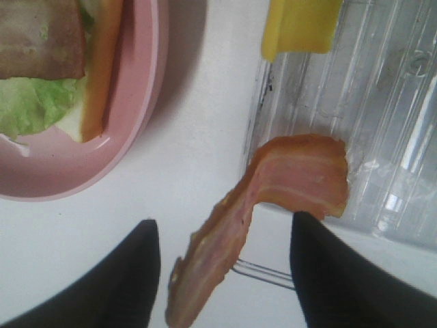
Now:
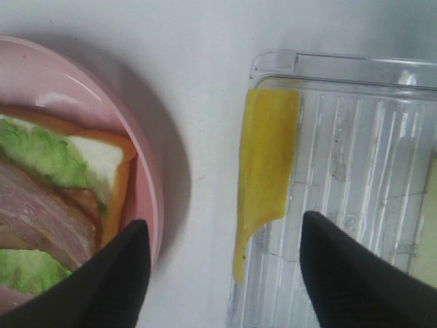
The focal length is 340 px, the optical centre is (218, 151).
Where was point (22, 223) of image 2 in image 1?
out of view
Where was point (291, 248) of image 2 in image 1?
[331, 99]
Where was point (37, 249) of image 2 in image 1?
[12, 77]
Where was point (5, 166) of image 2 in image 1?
out of view
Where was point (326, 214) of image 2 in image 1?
[388, 49]
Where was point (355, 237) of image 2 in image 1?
[423, 83]
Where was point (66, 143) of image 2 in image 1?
out of view
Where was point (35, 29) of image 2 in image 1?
out of view
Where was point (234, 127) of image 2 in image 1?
out of view
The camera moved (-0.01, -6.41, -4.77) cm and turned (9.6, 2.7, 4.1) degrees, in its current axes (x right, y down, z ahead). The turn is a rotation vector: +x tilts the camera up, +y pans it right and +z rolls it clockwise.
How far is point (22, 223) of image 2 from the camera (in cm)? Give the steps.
In image 1: out of view, so can't triangulate
Estimated depth ≈ 21.9 cm
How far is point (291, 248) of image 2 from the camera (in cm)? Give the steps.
In image 1: (331, 99)
Lens distortion: small
Corrected for the turn = (331, 99) rotated by (-9.6, -2.7, -4.1) degrees = (310, 150)
Disparity in y = 150 - 248 = -98 px
Pixels from centre = 150 - 151 = -1 px
Depth = (focal length × move down - pixels from centre × move ahead) / disparity = (340 × (-6.41) - (-1) × (-4.77)) / (-98) = (-2179.4 - 4.77) / (-98) = -2184.17 / (-98) = 22.3 cm
